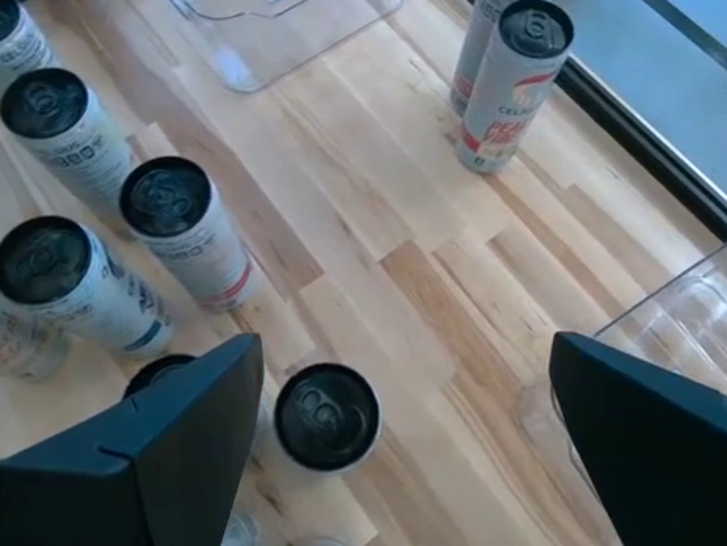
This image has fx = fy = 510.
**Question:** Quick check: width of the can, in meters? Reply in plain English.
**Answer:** The can measures 0.054 meters across.

